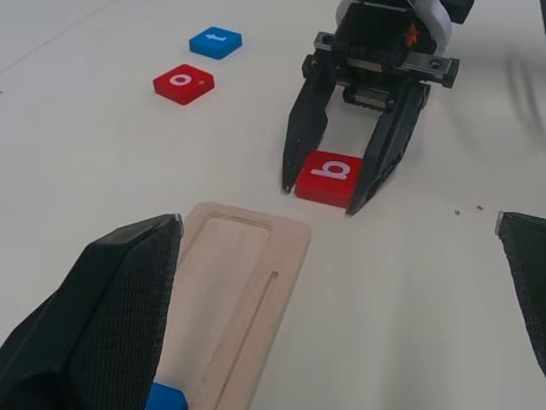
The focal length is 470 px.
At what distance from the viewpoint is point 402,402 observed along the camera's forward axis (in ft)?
0.578

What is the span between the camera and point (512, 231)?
95 mm

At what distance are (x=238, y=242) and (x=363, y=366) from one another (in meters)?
0.085

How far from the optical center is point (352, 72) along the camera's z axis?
0.261 m

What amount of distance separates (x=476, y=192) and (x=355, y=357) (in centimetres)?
12.4

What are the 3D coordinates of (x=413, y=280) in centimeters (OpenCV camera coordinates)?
(6.6, 3.5, 21.4)

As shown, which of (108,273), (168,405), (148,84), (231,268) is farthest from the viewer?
(148,84)

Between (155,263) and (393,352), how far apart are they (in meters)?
0.132

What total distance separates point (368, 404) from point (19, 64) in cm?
35.8

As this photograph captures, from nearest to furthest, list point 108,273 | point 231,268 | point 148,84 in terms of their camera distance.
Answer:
point 108,273
point 231,268
point 148,84

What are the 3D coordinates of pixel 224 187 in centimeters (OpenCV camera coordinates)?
(-2.6, -0.9, 25.9)

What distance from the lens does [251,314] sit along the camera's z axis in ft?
0.670

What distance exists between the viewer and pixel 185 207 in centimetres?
24.9

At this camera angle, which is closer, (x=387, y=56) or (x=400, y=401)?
(x=400, y=401)

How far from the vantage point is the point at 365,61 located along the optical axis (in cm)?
24.1

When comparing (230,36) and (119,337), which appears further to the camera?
(230,36)

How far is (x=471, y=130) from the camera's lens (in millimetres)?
293

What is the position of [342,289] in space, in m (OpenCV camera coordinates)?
(0.032, 0.038, 0.211)

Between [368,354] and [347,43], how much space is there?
15.7 centimetres

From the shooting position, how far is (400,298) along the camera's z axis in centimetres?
20.8

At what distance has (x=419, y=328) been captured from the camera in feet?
0.647

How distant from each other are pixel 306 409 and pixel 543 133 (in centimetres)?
23.9

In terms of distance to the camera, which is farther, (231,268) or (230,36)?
(230,36)
